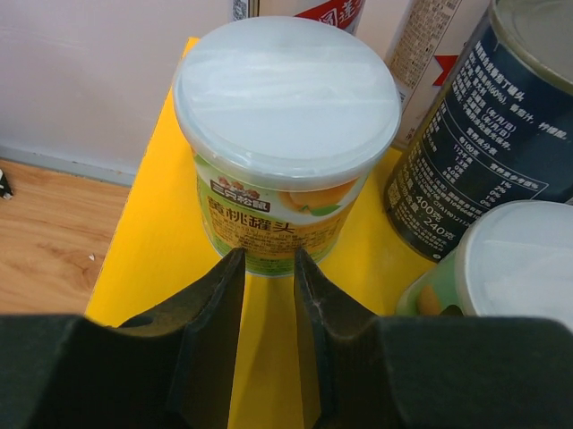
- camera distance: point [205, 146] less than point [429, 206]? Reply YES or NO.
- YES
- Find the depth of point [259, 216]. Tell me briefly.
- About 12 centimeters from the camera.
- At what distance from the camera does point [123, 195] appear? Tell me briefly.
- About 58 centimeters.
- hey which is further back, point [542, 275] or point [357, 206]
Tell me briefly.
- Looks like point [357, 206].
- Tell me how far into the scene point [559, 345] sits, measured from the camera. Tell me briefly.
- Roughly 3 centimeters.
- Give the 3D distance separating point [559, 345] and point [429, 206]. Tell me briefly.
- Around 13 centimeters.
- For the log: distance between point [123, 195] and point [259, 216]? Tell me briefly.
- About 53 centimeters apart.
- If I drew a straight line from point [205, 146] to point [357, 206], how long would it be? Answer in a sentence.
- It's about 11 centimeters.
